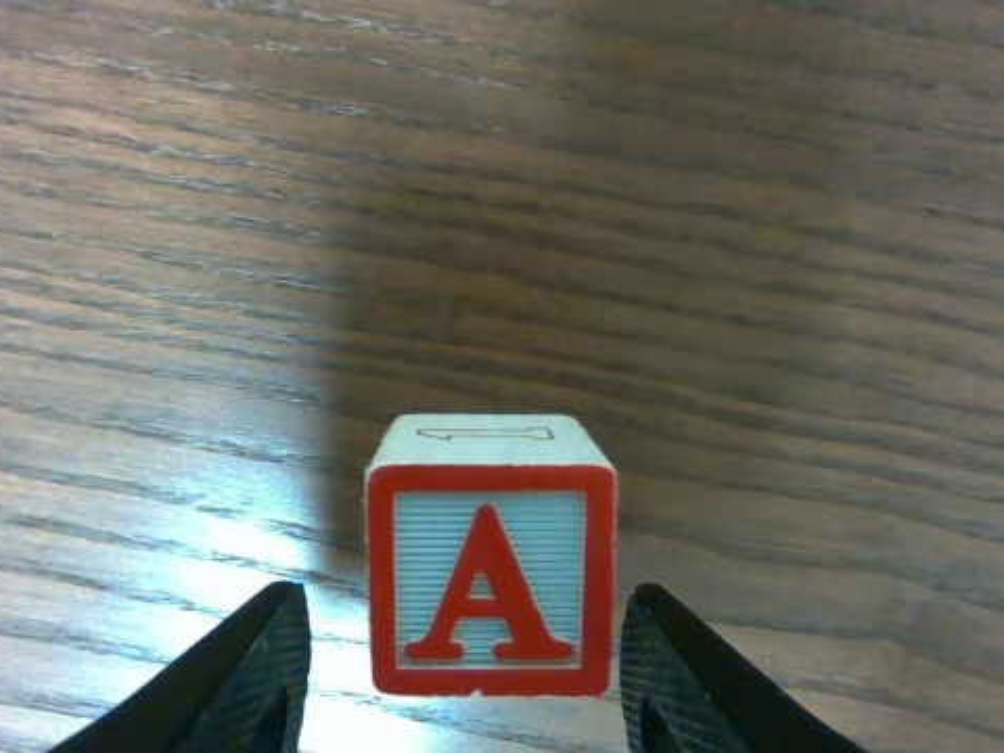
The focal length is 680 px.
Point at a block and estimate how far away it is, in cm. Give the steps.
Pixel: (488, 484)
Endpoints: (369, 555), (613, 555)
Size in the image = 613 - 369 = 244 px
Actual size ≈ 2.9 cm
Depth = focal length × actual size / size in the image = 680 × 2.9 / 244 = 8.1 cm
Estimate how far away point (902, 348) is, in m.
0.107
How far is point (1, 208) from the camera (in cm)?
10.5
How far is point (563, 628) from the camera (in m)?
0.081
